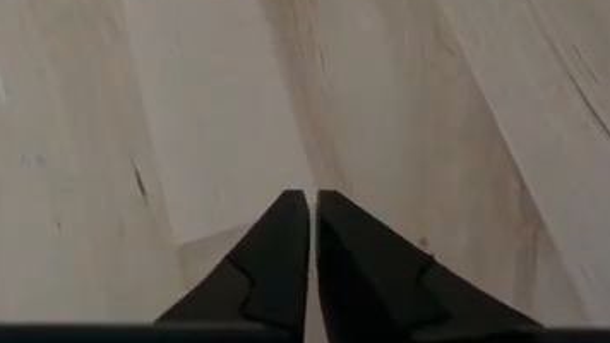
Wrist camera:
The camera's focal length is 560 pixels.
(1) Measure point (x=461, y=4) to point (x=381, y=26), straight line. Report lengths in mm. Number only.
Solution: 25
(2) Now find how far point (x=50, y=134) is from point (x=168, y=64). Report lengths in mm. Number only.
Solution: 39
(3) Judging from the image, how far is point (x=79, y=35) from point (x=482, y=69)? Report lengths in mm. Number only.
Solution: 118
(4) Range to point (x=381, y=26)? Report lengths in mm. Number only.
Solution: 160
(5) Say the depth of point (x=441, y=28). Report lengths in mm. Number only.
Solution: 160
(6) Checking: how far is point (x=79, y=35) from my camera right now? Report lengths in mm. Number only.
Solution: 160
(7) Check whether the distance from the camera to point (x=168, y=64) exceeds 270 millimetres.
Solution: No.
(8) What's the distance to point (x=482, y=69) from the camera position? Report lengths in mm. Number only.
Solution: 156
